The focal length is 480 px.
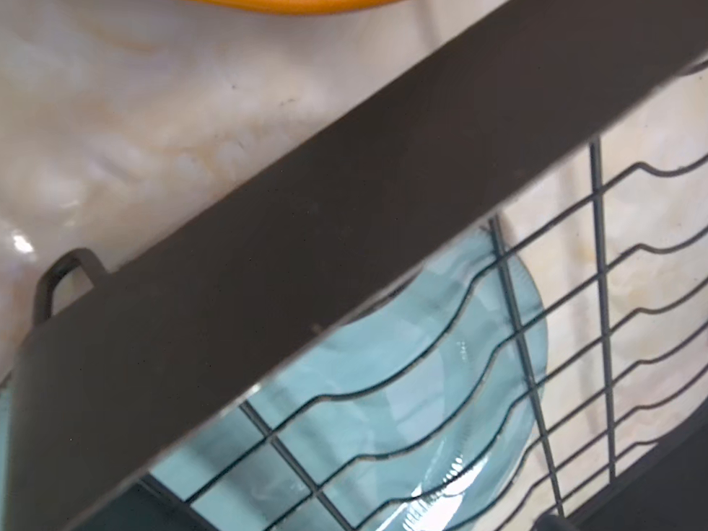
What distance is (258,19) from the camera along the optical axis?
0.371 feet

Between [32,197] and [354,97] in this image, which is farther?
[354,97]

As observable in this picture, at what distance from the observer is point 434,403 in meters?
0.216

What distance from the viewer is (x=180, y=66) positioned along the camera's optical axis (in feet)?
0.357

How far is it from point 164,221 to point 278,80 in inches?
1.78

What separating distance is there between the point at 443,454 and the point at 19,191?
0.206 m

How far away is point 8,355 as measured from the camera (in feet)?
0.378

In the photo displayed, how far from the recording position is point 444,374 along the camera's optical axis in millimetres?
210

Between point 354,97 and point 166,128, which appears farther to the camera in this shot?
point 354,97

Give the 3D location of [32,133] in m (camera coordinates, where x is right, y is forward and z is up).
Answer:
(-0.072, 0.100, 0.028)

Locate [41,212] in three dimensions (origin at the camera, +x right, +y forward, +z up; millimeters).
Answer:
(-75, 107, 12)

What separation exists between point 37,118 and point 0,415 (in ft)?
0.247

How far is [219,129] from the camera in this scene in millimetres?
120

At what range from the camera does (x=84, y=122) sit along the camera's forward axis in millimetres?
104

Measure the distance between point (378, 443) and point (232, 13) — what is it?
0.165m

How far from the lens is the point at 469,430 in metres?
0.241

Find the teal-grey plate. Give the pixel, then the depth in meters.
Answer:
(444, 433), 0.231 meters
